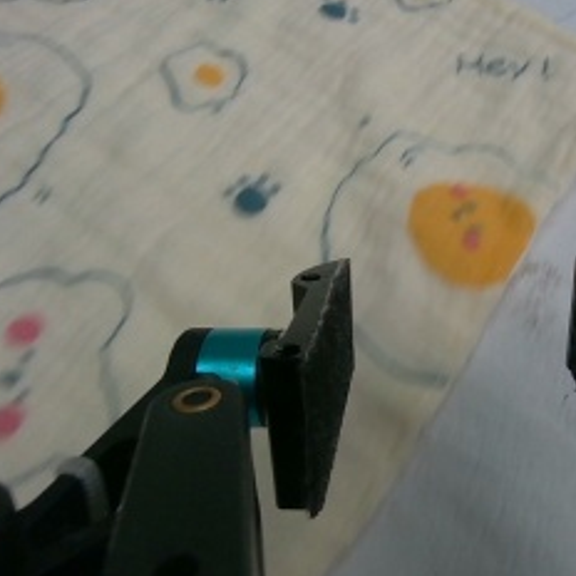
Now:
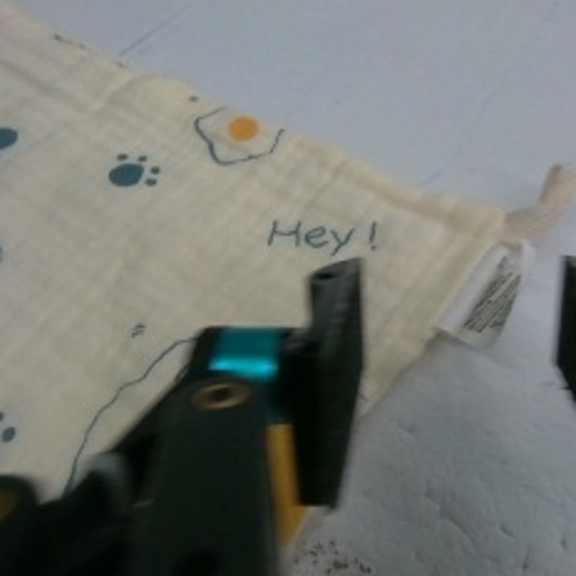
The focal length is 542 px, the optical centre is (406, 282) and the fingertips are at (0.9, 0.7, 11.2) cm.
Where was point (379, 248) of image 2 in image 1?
[552, 77]
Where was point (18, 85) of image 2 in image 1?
out of view
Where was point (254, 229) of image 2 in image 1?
[444, 60]
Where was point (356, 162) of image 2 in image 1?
[526, 11]
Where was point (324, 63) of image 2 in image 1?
out of view
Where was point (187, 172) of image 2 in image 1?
[381, 14]
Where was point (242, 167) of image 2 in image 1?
[425, 13]
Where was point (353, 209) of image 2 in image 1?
[527, 47]
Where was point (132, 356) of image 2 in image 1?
[363, 141]
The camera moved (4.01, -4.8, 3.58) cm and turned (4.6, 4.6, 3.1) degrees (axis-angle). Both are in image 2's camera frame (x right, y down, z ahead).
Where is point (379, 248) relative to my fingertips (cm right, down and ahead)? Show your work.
Same point in image 1: (552, 77)
Lens distortion: small
Corrected for the turn = (552, 77) rotated by (-4.6, -4.6, -3.1) degrees = (493, 122)
Shift in y = 122 - 248 = -126 px
Pixels from centre = 122 - 282 = -160 px
Depth = (focal length * move down - pixels from centre * move ahead) / shift = (542 * (-4.8) - (-160) * 3.58) / (-126) = (-2601.6 - (-572.8)) / (-126) = -2028.8 / (-126) = 16.1 cm
Right of the camera = (x - centre x) * depth / focal length = (379 - 406) * 16.1 / 542 = -0.8 cm
Down from the camera = (y - centre y) * depth / focal length = (248 - 282) * 16.1 / 542 = -1.0 cm
Offset = (right, down, depth) - fingertips = (-0.8, -1.0, 16.1) - (0.9, 0.7, 11.2) = (-1.7, -1.7, 4.9) cm
If I closed now, would that point be between the fingertips? no
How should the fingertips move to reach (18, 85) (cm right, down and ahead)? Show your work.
Same point in image 1: out of view, so can't triangulate
Depth by eye: about 19.3 cm
Right of the camera: about -14.0 cm
Down from the camera: about -7.1 cm
Offset = (right, down, depth) - fingertips = (-14.0, -7.1, 19.3) - (0.9, 0.7, 11.2) = (-14.9, -7.8, 8.1) cm
If I closed now, would that point be between the fingertips? no
